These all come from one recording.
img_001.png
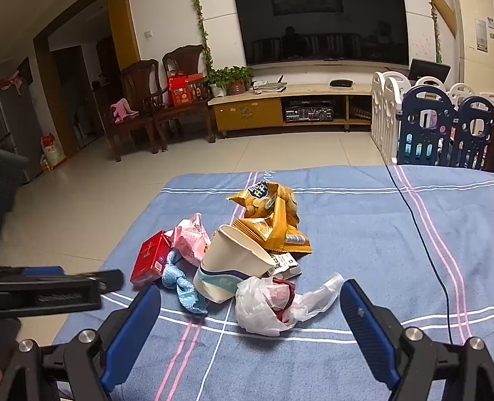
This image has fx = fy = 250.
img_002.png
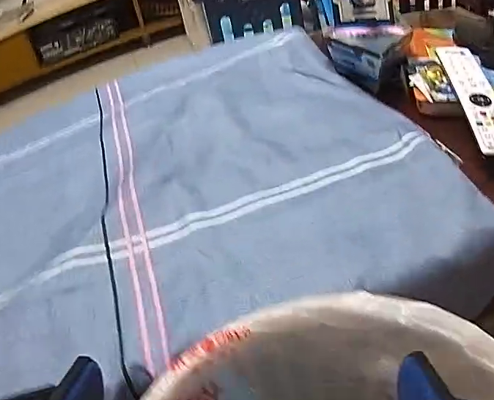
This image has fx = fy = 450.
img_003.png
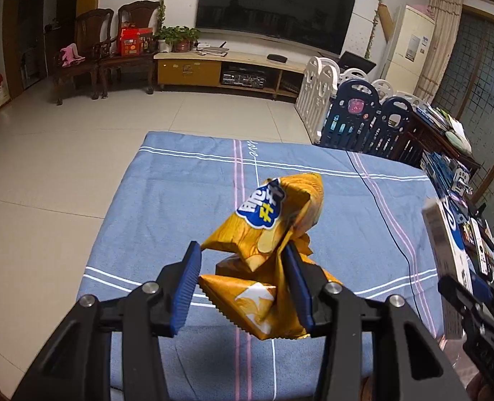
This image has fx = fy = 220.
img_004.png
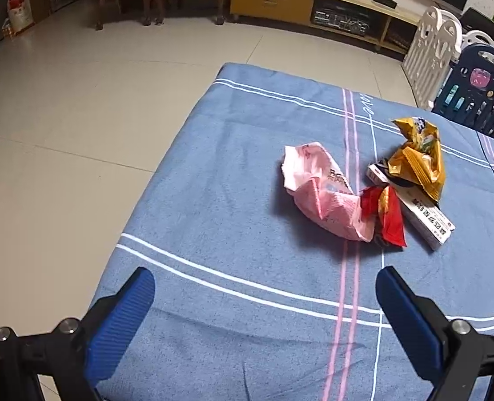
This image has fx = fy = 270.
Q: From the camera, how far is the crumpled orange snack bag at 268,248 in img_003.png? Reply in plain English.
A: 4.6 in or so.
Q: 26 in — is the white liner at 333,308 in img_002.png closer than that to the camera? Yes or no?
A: Yes
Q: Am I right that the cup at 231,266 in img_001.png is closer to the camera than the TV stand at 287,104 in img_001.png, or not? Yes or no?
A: Yes
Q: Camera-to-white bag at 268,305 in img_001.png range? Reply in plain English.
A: 9.2 in from the camera.
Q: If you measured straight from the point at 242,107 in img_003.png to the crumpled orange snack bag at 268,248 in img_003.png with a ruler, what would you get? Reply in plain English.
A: Roughly 75.9 in.
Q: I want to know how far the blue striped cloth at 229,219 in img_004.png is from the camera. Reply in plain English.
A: That's 11.2 in.
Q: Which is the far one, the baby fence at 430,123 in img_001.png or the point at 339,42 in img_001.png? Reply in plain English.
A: The point at 339,42 in img_001.png is farther.
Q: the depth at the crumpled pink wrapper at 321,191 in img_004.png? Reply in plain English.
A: I'd estimate 9.7 in.
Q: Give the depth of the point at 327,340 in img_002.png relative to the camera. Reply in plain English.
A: 11.9 in, roughly.
